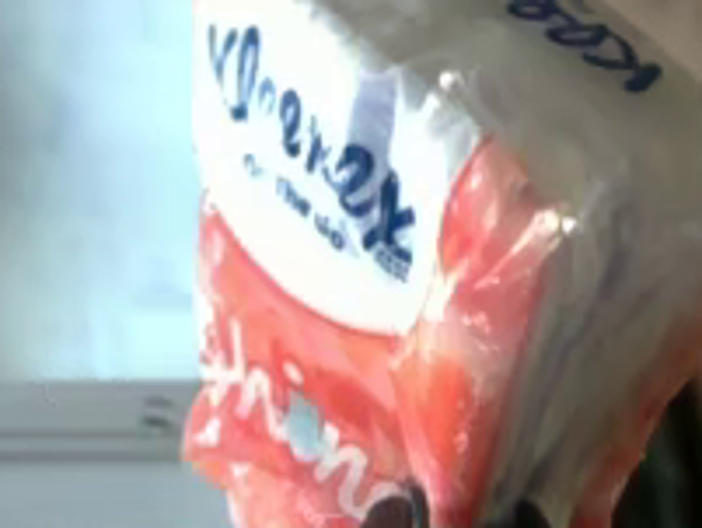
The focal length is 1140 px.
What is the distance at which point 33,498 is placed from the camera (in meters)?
0.463

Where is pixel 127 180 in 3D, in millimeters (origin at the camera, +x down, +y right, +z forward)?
(-207, -526, 2771)

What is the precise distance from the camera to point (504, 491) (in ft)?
0.305

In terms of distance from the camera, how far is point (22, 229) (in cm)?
282.0

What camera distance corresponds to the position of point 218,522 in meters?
0.466

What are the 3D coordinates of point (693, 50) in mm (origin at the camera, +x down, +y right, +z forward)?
(-104, 169, 537)

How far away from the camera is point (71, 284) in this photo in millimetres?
2901

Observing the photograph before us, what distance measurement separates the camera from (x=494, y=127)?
3.43 inches

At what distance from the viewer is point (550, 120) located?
3.47 inches

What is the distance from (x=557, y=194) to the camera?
0.273ft

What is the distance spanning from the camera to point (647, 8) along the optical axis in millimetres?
615

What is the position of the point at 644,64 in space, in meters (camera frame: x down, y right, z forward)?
(-0.018, 0.026, 0.098)
